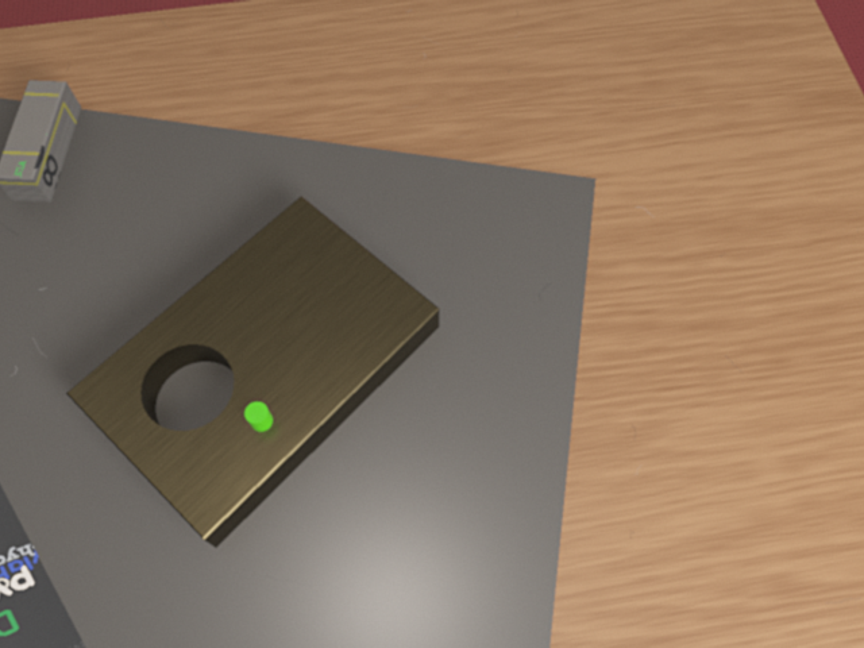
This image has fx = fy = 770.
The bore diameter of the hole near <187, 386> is 3.3 centimetres.
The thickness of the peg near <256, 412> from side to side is 0.8 centimetres.
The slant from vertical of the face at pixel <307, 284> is 90°.
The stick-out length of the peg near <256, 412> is 0.9 centimetres.
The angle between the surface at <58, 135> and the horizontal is 90°.
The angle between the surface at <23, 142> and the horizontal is 0°.
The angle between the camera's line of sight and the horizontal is 64°.
